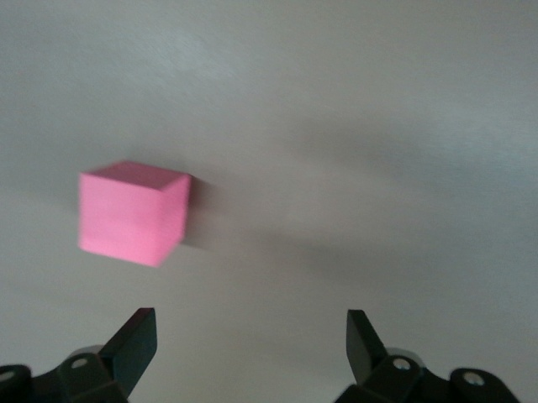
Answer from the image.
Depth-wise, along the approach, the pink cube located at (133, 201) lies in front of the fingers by 69 mm.
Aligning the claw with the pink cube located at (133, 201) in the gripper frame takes 87 mm to the left and 59 mm up.
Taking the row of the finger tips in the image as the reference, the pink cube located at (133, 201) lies above it.
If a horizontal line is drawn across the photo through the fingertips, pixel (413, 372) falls below it.
